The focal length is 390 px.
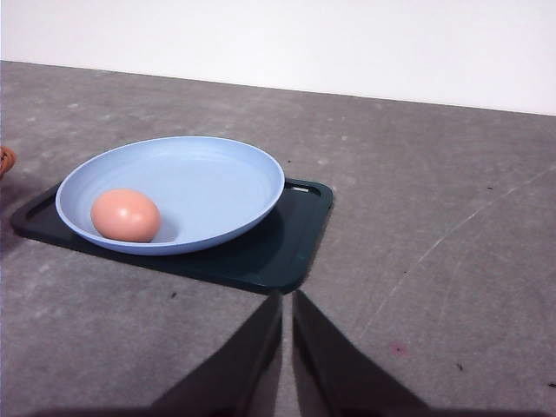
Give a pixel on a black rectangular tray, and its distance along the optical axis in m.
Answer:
(287,252), 0.325 m

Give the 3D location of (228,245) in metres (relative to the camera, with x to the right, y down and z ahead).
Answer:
(-0.048, 0.032, 0.330)

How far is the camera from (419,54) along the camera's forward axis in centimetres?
65.1

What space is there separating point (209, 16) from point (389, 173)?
46.0cm

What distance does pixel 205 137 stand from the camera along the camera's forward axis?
1.454 ft

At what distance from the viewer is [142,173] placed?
16.15 inches

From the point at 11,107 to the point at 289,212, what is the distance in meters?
0.503

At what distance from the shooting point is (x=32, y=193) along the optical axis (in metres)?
0.396

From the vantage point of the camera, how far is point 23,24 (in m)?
0.791

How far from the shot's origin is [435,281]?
1.006 ft

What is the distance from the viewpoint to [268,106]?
0.644 meters

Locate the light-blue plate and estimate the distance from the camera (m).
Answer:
[218,182], 0.404 m

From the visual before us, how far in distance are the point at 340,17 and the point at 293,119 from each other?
0.666ft

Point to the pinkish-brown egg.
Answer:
[126, 216]

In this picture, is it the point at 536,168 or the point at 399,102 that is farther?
the point at 399,102

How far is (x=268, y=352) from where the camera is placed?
3.30 inches

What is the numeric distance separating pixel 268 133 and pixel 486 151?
0.291 metres

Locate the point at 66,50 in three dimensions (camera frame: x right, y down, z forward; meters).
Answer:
(-0.443, -0.317, 0.799)

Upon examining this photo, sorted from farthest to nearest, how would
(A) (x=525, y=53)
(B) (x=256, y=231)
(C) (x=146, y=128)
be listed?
(A) (x=525, y=53) → (C) (x=146, y=128) → (B) (x=256, y=231)

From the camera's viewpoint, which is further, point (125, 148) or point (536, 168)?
point (536, 168)
